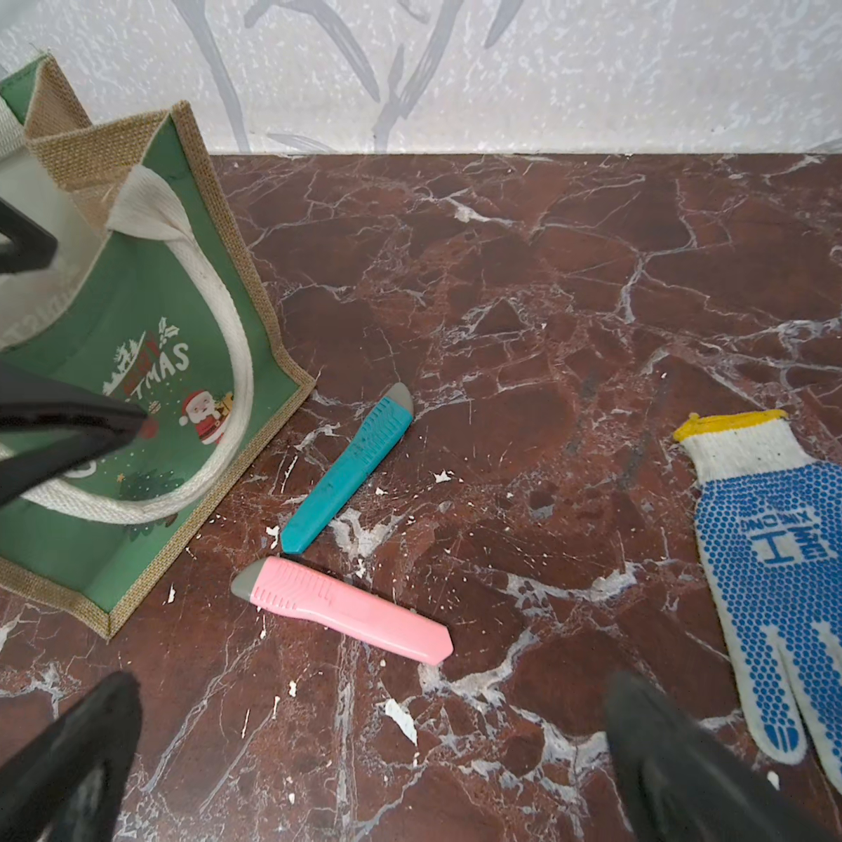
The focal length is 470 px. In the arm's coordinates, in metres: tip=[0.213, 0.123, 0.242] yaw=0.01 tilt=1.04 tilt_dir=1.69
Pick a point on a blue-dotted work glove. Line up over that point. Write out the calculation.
Blue-dotted work glove: at (825, 567)
Going straight down, the gripper lands at: (438, 730)
Offset right in the picture ≈ 0.247 m
Offset up in the picture ≈ 0.083 m
Picture right, in the arm's axes = (cos(yaw), sin(yaw)) = (cos(0.01), sin(0.01)) = (1.000, 0.010)
Picture up, in the arm's axes = (-sin(yaw), cos(yaw)) = (-0.010, 1.000)
Move = offset right × picture right + offset up × picture up = 0.247 × (1.000, 0.010) + 0.083 × (-0.010, 1.000) = (0.246, 0.085) m
New position = tip + move = (0.213, 0.123) + (0.246, 0.085) = (0.459, 0.208) m
Distance to move = √(0.246² + 0.085²) = 0.260 m
Lined up before the move (within 0.02 m)? 0.260 ≥ 0.02, so no
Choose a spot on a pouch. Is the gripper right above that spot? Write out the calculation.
Pouch: at (147, 306)
Going straight down, the gripper lands at: (438, 730)
Offset right in the picture ≈ -0.139 m
Offset up in the picture ≈ 0.183 m
Picture right, in the arm's axes = (cos(yaw), sin(yaw)) = (cos(0.01), sin(0.01)) = (1.000, 0.010)
Picture up, in the arm's axes = (-sin(yaw), cos(yaw)) = (-0.010, 1.000)
Move = offset right × picture right + offset up × picture up = -0.139 × (1.000, 0.010) + 0.183 × (-0.010, 1.000) = (-0.141, 0.182) m
New position = tip + move = (0.213, 0.123) + (-0.141, 0.182) = (0.072, 0.305) m
Distance to move = √((-0.141)² + 0.182²) = 0.230 m
Lined up (within 0.02 m)? 0.230 ≥ 0.02, so no
